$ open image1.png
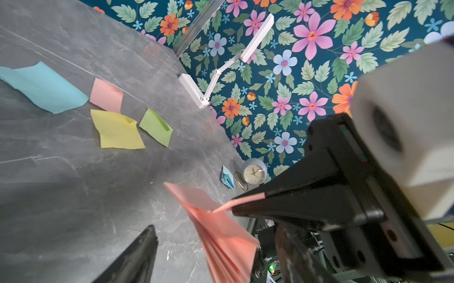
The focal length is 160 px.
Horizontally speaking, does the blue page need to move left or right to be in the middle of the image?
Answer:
right
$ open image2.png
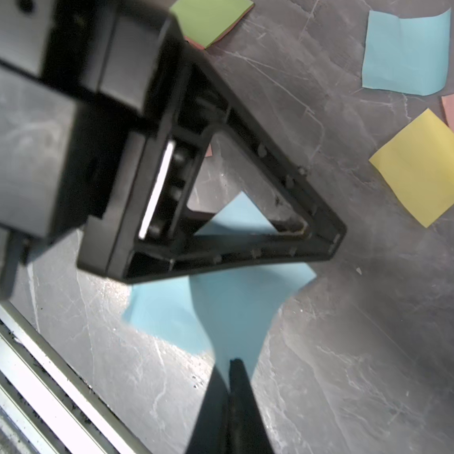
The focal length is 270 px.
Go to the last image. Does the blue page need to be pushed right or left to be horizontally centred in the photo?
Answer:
left
